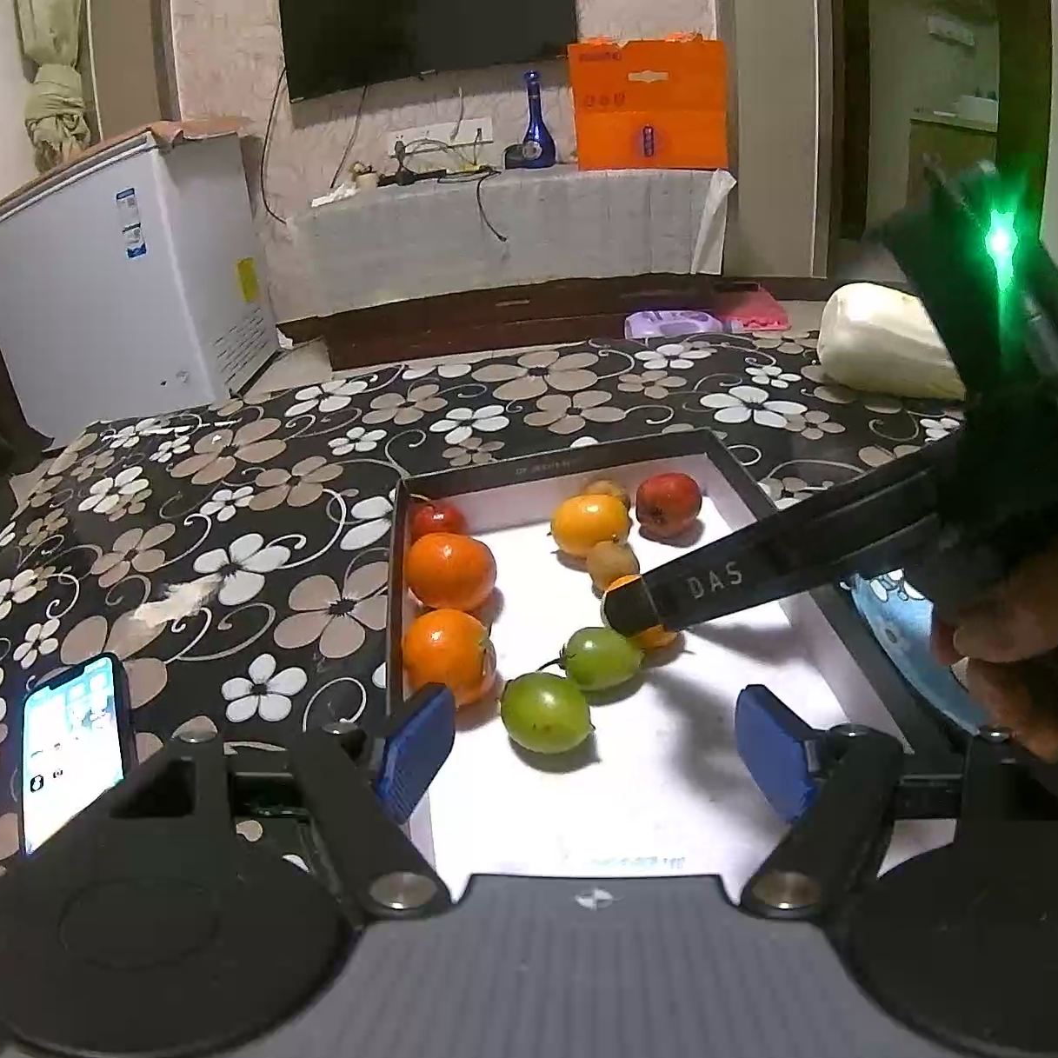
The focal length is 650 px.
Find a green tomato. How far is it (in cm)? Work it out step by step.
Position in the image: (542, 708)
Opposite edges: (505, 726), (586, 700)
Span in the image = √((586 - 505)² + (726 - 700)²) = 85 px
Actual span ≈ 3.1 cm
Distance = focal length · actual span / span in the image = 650 · 3.1 / 85 = 23.7 cm
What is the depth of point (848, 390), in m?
0.488
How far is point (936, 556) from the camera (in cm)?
14.1
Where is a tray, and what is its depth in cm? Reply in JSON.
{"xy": [658, 795], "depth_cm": 22.3}
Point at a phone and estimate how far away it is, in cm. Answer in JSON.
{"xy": [78, 747], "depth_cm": 22.6}
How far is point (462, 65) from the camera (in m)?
1.572
